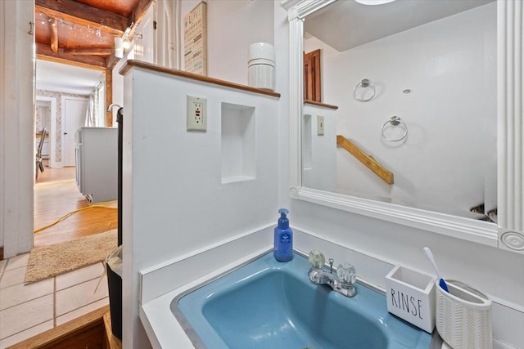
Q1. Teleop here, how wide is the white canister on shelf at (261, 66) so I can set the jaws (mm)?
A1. roughly 109 mm

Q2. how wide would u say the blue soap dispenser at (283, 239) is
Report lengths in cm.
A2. roughly 6.8 cm

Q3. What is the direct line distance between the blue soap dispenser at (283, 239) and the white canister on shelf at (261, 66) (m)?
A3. roughly 0.684 m

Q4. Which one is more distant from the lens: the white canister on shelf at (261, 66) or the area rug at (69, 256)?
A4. the area rug

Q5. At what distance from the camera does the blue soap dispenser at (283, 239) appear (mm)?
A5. roughly 1004 mm

